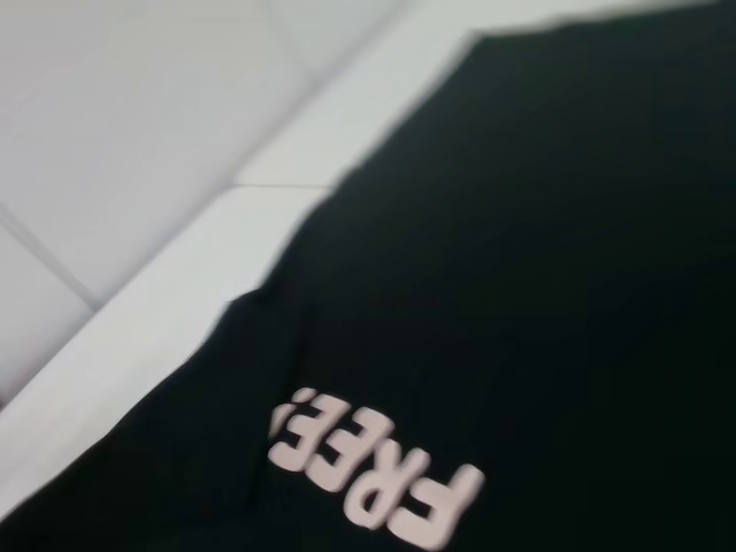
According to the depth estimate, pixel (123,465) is 49.7 centimetres from the camera.
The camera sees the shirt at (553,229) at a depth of 44.5 centimetres.
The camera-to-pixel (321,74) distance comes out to 92.5 centimetres.
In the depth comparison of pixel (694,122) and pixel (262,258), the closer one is pixel (694,122).
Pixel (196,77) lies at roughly 81.1 centimetres from the camera.
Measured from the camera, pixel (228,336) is 55.7 centimetres away.
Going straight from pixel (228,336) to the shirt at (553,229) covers 26.8 centimetres.
